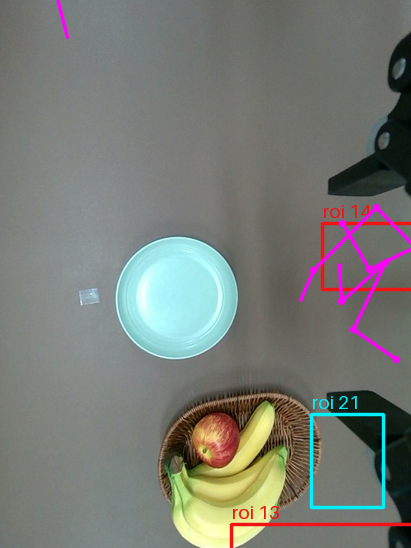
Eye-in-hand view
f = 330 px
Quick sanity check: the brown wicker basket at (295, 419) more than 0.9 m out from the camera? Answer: no
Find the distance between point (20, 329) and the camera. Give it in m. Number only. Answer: 0.520
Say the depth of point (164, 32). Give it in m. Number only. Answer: 0.556
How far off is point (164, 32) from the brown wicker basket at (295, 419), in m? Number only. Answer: 0.703
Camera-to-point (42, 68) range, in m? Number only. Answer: 0.524
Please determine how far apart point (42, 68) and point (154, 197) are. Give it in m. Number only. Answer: 0.268
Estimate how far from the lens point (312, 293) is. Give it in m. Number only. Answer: 0.602
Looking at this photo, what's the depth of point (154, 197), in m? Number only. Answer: 0.554
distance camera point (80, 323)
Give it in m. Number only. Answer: 0.535
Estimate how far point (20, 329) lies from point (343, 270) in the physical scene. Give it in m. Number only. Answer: 0.562
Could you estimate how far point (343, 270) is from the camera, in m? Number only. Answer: 0.612
